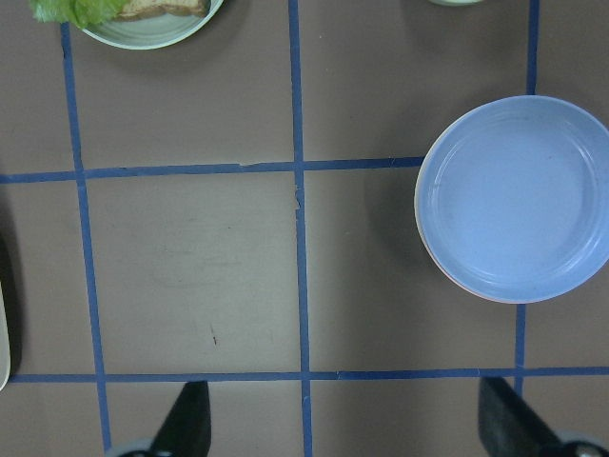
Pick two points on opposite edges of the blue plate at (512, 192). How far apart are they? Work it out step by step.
Physical span: about 20.8 cm
Opposite edges: (511, 97), (511, 302)
Span in the image = 302 - 97 = 205 px
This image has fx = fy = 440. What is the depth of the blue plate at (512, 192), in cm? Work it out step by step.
Distance = focal length * physical span / span in the image = 440 * 20.8 / 205 = 44.6 cm
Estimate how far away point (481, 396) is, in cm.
14.3
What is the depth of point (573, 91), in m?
0.452
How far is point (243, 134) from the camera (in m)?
0.474
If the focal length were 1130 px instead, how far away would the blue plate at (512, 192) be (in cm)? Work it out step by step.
Distance = focal length * physical span / span in the image = 1130 * 20.8 / 205 = 114.7 cm
